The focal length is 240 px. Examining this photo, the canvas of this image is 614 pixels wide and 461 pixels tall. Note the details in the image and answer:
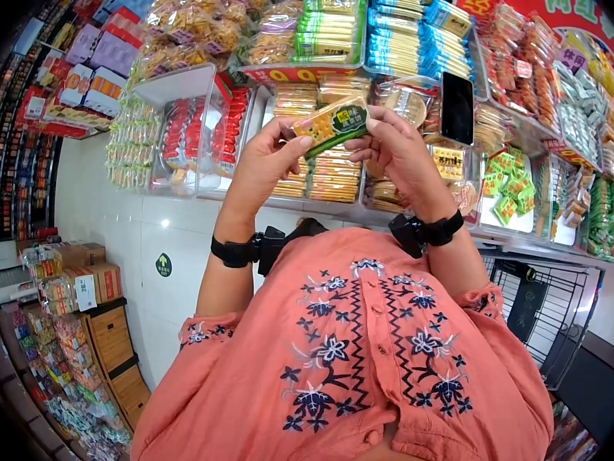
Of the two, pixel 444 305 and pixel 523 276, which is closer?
pixel 444 305

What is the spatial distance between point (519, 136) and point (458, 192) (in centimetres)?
38.2

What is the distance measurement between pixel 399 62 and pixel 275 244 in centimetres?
44.3

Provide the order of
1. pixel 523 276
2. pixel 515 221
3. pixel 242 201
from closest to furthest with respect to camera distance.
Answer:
pixel 242 201 → pixel 515 221 → pixel 523 276

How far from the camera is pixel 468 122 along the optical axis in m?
0.343

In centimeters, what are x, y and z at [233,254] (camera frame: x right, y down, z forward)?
(-9.8, 3.2, 30.4)

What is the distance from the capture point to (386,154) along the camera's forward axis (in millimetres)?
315

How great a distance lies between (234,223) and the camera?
0.961ft

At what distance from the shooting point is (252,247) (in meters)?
0.325

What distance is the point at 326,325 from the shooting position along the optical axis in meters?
0.198

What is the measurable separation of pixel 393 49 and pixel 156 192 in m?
0.733

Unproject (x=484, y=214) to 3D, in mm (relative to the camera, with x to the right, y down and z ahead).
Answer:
(475, -43, 500)

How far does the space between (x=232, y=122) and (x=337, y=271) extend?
0.466 m

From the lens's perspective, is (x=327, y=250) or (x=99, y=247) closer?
(x=327, y=250)

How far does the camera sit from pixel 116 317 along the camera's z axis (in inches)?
57.90

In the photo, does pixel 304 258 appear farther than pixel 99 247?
No

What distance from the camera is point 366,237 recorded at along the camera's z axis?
1.144 feet

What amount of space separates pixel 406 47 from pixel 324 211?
48.2 cm

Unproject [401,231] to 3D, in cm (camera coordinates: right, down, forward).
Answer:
(13.5, 0.2, 32.0)

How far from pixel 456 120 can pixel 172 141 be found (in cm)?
70.8

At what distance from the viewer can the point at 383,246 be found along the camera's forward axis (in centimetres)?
34.8

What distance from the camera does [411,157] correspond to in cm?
25.6

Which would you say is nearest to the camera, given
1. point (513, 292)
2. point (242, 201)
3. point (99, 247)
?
point (242, 201)
